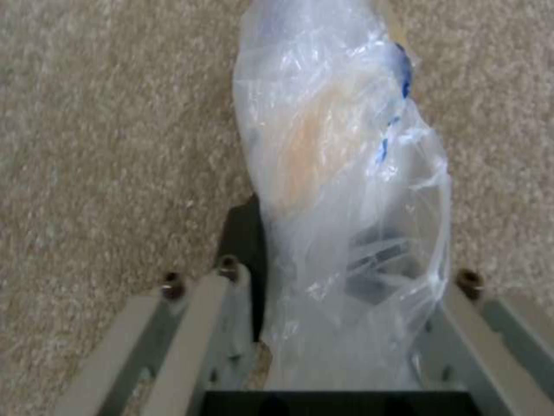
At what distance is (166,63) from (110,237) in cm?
7.8

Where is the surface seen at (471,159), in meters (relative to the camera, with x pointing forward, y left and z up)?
(0.161, -0.112, 0.020)

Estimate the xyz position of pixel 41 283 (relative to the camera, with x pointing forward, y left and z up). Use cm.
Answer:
(13.9, 11.7, -2.9)

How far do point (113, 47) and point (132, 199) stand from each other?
0.069 m

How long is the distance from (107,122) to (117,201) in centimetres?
3.4

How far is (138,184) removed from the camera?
0.485 ft

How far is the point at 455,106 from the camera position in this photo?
16.6cm

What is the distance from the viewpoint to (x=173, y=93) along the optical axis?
0.157 metres

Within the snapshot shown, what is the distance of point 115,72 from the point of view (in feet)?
0.516

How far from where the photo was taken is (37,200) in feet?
0.472

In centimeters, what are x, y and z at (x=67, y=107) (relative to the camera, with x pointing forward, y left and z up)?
(15.3, 11.4, 4.1)

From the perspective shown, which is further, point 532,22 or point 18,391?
point 532,22

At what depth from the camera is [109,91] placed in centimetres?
15.5

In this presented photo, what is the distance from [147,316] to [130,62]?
0.128 m

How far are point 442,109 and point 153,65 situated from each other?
16.8 cm

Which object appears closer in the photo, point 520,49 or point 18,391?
point 18,391

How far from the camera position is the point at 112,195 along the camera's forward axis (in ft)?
0.482

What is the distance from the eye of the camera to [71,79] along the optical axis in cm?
15.5

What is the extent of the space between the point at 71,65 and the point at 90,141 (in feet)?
0.120

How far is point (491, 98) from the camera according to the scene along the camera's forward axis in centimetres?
16.8
